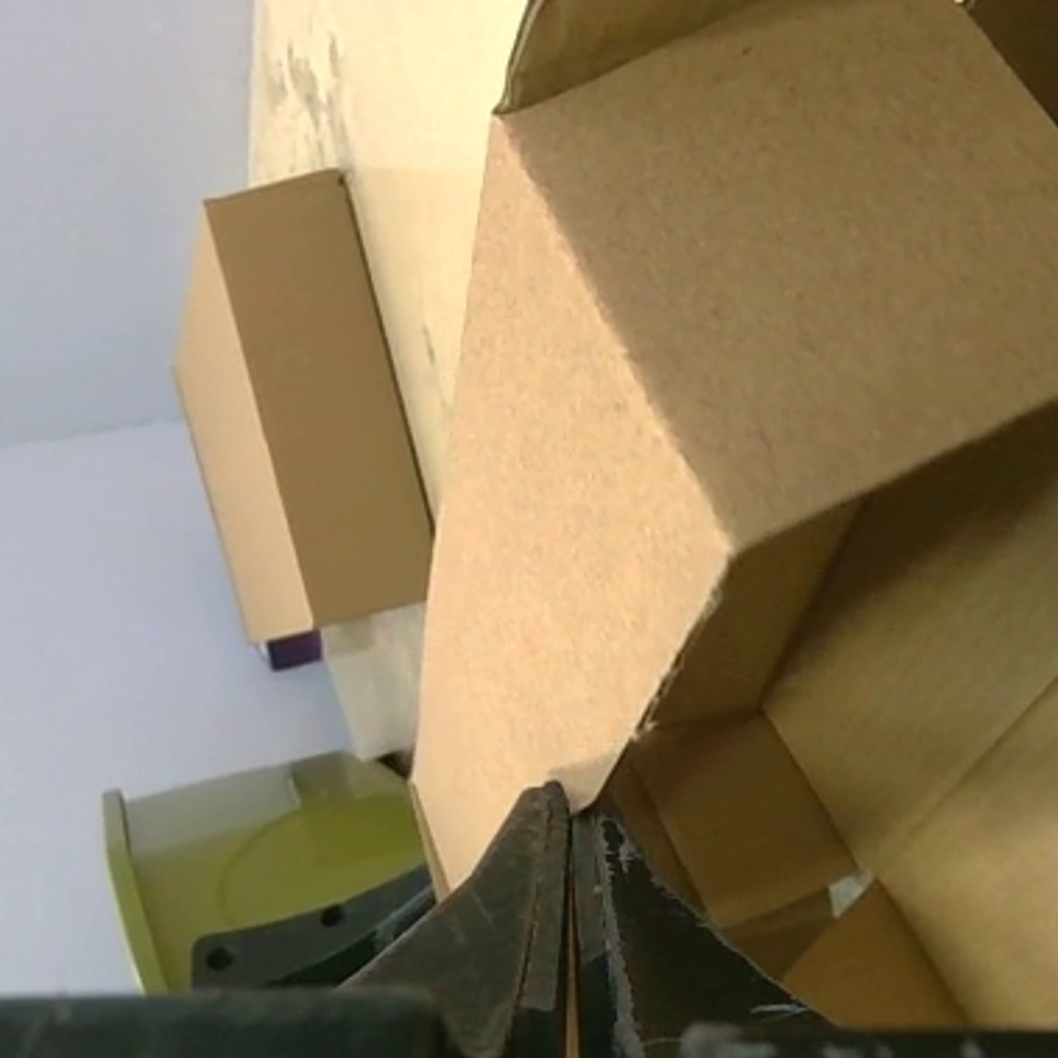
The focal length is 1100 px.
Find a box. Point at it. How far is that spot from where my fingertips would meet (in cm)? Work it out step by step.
Where the fingertips would meet: at (573, 813), depth ~ 14.9 cm
Box: at (286, 372), depth ~ 45.6 cm
Ahead = object depth - fingertip depth = 45.6 - 14.9 = 30.7 cm
Right of the fingertips ~ -12.2 cm
Down from the fingertips ~ -14.6 cm
Distance = sqrt(ahead**2 + right**2 + down**2) = sqrt(30.7**2 + (-12.2)**2 + (-14.6)**2) = 36.1 cm
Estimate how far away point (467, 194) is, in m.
0.355
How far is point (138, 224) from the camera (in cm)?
65.5
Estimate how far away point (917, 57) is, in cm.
11.3
